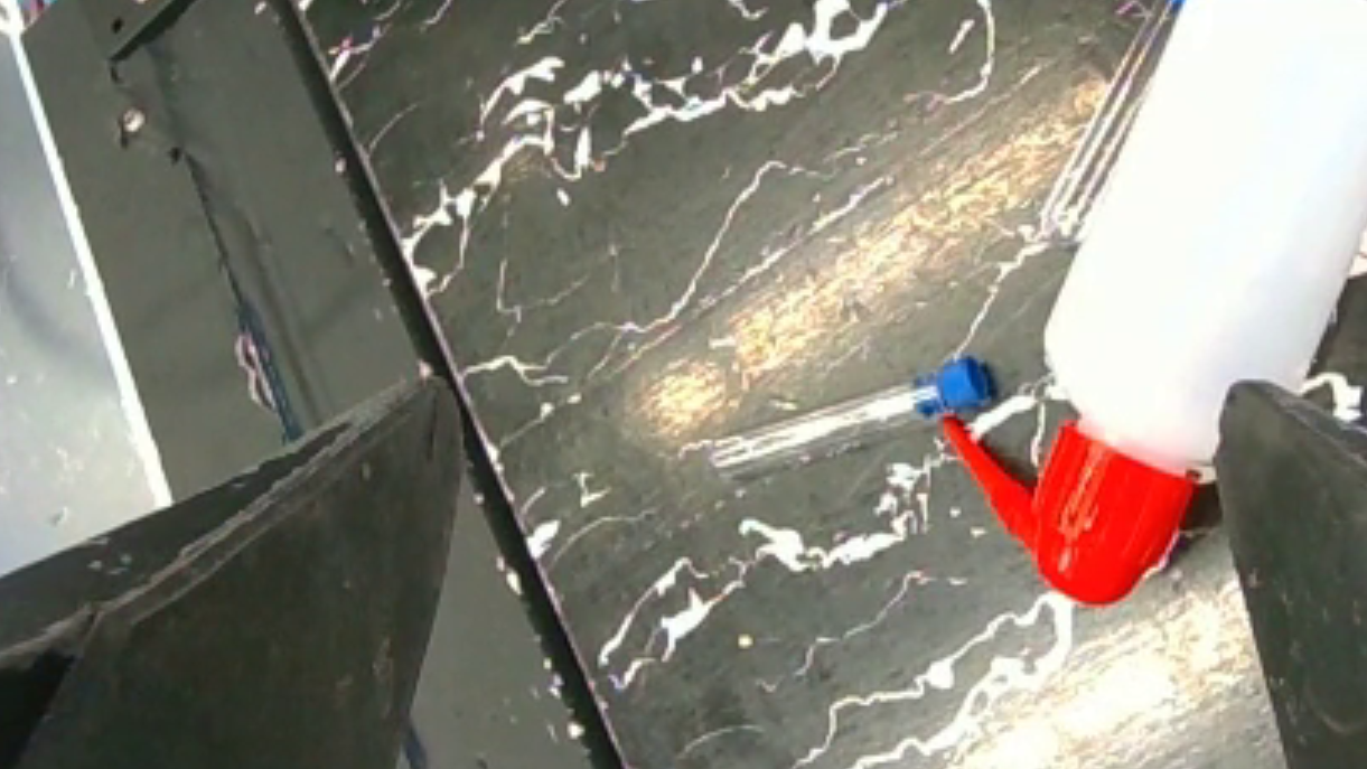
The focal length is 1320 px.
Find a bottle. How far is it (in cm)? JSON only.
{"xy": [1264, 139], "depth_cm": 28.8}
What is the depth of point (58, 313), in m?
0.514
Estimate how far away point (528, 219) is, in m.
0.430
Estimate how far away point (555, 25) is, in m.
0.437
